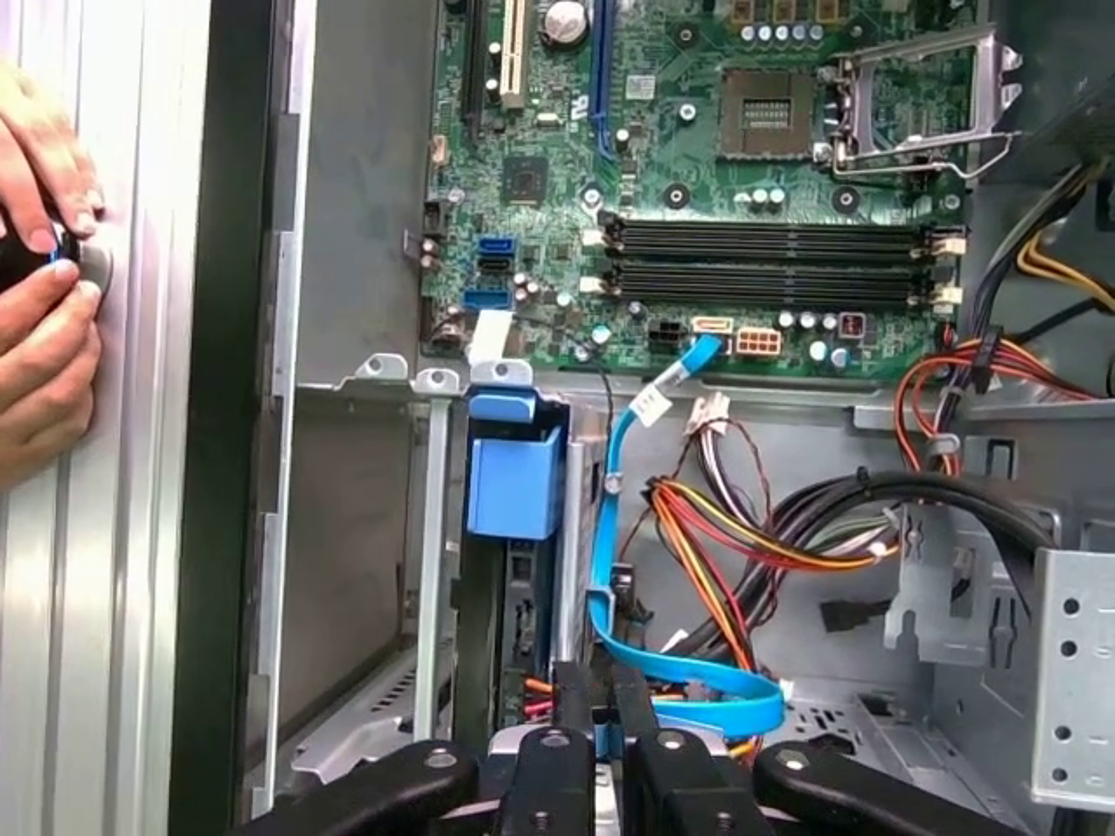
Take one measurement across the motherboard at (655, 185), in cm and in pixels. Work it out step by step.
Actual size ≈ 24.5 cm
Endpoints: (429, 181), (965, 191)
Size in pixels = sqrt((965 - 429)^2 + (191 - 181)^2) = 536 px
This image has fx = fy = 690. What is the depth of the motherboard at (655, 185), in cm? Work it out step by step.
Depth = focal length * actual size / size in pixels = 690 * 24.5 / 536 = 31.5 cm
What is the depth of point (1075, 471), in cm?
20.8
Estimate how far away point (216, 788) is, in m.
0.183
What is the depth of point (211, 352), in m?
0.182
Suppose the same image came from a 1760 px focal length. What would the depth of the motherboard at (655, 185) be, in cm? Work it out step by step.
Depth = focal length * actual size / size in pixels = 1760 * 24.5 / 536 = 80.4 cm
